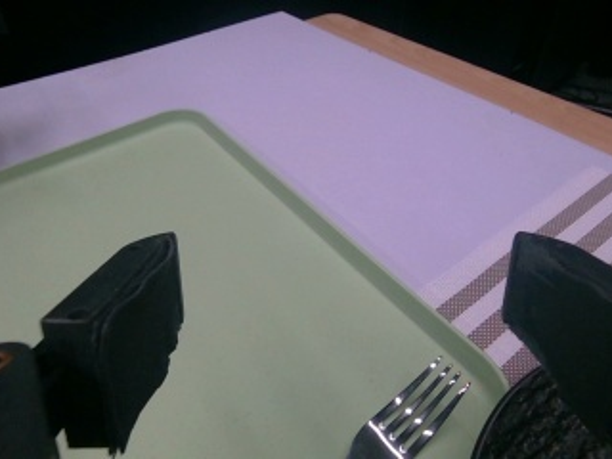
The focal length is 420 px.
Question: I need to know: is the fork tines @ column 412, row 406 over 11 cm from the camera? Answer yes or no.
Answer: Yes

Question: I need to know: is the dark plate @ column 532, row 425 over 37 cm from the camera? Answer yes or no.
Answer: No

Question: I need to know: is pixel column 266, row 333 over 40 cm from the camera? Answer yes or no.
Answer: No

Question: I need to know: is pixel column 578, row 306 over 3 cm from the camera? Answer yes or no.
Answer: Yes

Question: I need to know: is pixel column 226, row 43 over 100 cm from the camera? Answer yes or no.
Answer: No

Question: I need to know: is pixel column 519, row 375 over 9 cm from the camera? Answer yes or no.
Answer: Yes

Question: Depth estimate for pixel column 50, row 213, please. In centimeters, please.
Answer: 31.8

